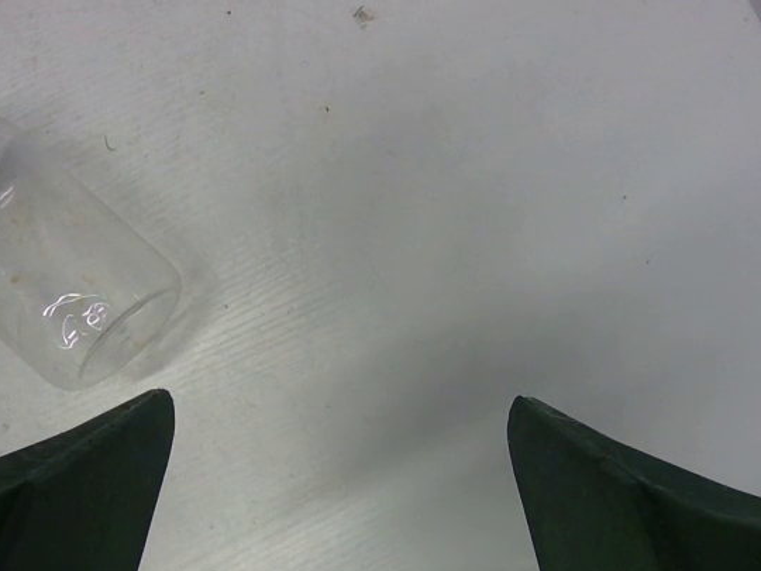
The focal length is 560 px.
In which direction and by how much should the end effector translate sideways to align with the bottle @ column 47, row 267? Left: 139 mm.
After a 70 mm push forward along its pointing axis, is the end effector still shy of the bottle @ column 47, row 267? Yes.
